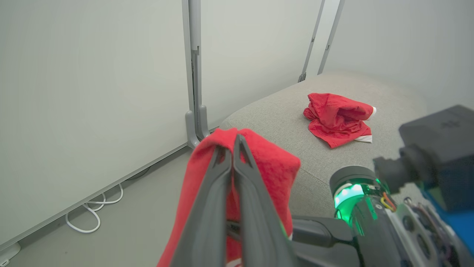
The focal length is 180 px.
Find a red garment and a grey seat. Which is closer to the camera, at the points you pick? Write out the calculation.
Red garment: pixel (336, 113), depth ≈ 44.1 cm
Grey seat: pixel (272, 116), depth ≈ 57.1 cm
Compare the depths: 44.1 < 57.1
Closer to the camera: red garment
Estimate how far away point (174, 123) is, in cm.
77.1
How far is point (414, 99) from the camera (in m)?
0.84
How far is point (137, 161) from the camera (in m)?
0.70
